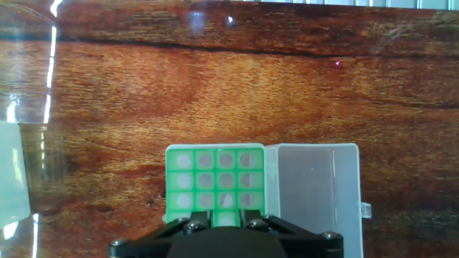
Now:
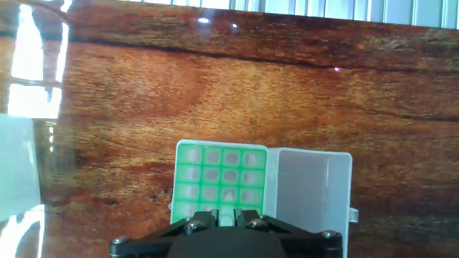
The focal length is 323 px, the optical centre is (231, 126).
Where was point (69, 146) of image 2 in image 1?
[60, 151]
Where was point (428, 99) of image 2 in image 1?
[438, 85]
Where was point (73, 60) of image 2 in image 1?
[60, 60]
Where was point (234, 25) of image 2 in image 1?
[229, 16]
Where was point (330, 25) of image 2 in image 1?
[330, 12]
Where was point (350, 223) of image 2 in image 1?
[363, 219]
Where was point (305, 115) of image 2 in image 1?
[307, 108]
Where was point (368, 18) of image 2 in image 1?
[371, 4]
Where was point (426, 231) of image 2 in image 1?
[442, 226]
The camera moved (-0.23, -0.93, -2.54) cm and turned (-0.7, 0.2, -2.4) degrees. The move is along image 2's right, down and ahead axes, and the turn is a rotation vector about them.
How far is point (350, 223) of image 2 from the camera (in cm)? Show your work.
In image 1: (363, 219)
Lens distortion: small
Without the rotation = (363, 219) rotated by (0.7, -0.2, 2.4) degrees = (357, 220)
Shift in x = 357 - 350 = 7 px, too small to triangulate
Estimated depth ≈ 43.3 cm
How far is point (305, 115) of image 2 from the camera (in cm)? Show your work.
In image 1: (307, 108)
Lens distortion: small
Without the rotation = (307, 108) rotated by (0.7, -0.2, 2.4) degrees = (307, 107)
Shift in y = 107 - 115 = -8 px, too small to triangulate
Estimated depth ≈ 43.3 cm
